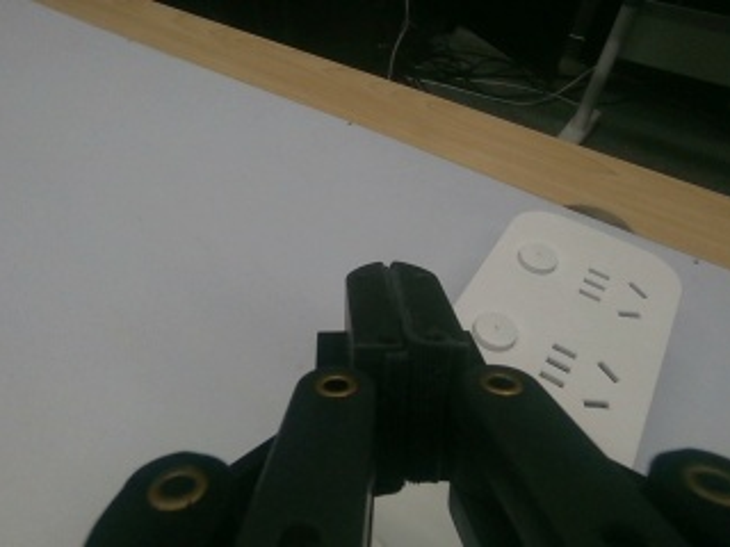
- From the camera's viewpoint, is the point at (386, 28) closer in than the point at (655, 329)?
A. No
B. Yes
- A. No
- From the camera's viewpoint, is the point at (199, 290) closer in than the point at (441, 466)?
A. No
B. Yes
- A. No
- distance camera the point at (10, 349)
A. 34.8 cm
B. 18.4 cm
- B. 18.4 cm
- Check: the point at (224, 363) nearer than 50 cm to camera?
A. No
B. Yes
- B. Yes
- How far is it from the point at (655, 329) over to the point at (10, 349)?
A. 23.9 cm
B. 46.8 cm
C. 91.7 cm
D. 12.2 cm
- A. 23.9 cm
